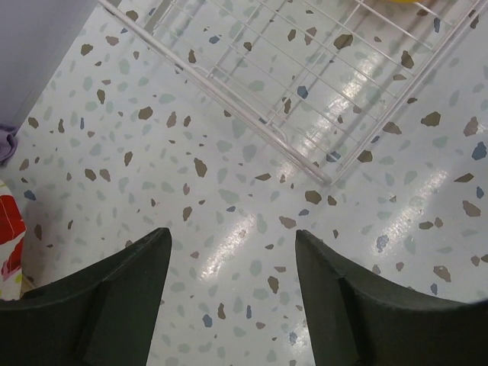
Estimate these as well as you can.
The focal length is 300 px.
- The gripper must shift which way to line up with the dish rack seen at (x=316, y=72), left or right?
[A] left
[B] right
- [B]
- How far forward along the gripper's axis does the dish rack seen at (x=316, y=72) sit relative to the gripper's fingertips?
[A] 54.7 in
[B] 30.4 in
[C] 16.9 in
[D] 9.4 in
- [D]
